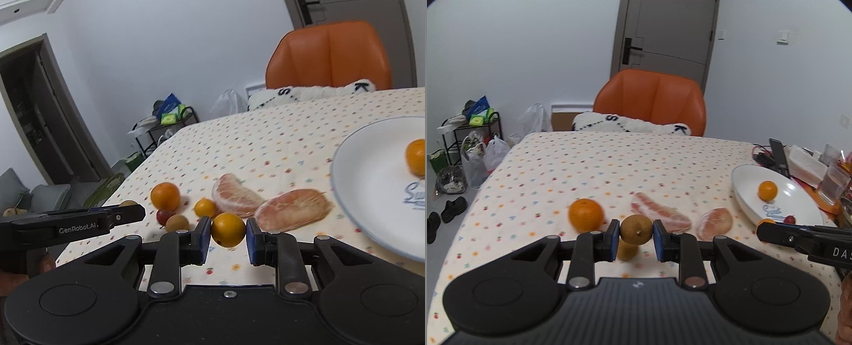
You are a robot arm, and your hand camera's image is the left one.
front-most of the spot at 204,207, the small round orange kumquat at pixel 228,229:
the small round orange kumquat at pixel 228,229
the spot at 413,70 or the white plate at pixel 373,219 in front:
the white plate at pixel 373,219
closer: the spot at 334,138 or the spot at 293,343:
the spot at 293,343
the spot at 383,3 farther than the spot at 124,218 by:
672 mm
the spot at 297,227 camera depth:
201 mm
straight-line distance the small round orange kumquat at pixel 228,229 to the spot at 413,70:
1856 mm
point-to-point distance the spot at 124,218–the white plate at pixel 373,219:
224 mm
